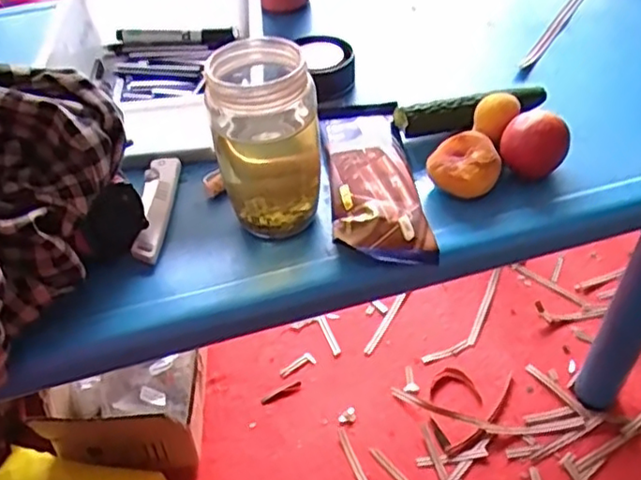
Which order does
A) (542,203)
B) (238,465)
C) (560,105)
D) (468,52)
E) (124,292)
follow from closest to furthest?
(124,292) → (542,203) → (560,105) → (238,465) → (468,52)

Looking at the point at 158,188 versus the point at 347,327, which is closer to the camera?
the point at 158,188

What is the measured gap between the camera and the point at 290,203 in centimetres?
50.8

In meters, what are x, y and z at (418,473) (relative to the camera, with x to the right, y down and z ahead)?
(0.130, 0.309, 0.861)

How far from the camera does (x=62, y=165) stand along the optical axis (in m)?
0.433

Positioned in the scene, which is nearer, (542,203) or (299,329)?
(542,203)

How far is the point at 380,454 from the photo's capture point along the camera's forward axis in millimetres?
884

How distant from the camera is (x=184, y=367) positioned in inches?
35.91

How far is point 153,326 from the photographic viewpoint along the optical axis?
0.448 meters

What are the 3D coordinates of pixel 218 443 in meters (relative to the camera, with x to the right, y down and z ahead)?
(-0.139, 0.279, 0.889)

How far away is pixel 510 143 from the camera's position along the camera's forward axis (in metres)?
0.525

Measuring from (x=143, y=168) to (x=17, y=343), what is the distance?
0.633 ft

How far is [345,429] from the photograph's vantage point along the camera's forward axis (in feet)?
2.977

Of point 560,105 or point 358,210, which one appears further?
point 560,105

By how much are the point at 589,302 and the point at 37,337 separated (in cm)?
88.5

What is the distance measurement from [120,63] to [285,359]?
0.502 metres

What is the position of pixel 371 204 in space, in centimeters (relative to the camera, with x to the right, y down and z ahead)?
(3.9, -2.7, 49.6)

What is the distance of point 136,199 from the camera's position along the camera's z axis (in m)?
0.485

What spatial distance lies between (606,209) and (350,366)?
1.750 feet

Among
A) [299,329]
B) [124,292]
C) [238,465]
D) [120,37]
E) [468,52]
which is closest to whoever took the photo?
[124,292]

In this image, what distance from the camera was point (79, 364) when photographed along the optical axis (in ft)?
1.444

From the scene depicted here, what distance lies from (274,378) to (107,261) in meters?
0.515

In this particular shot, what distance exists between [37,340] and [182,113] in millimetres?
205
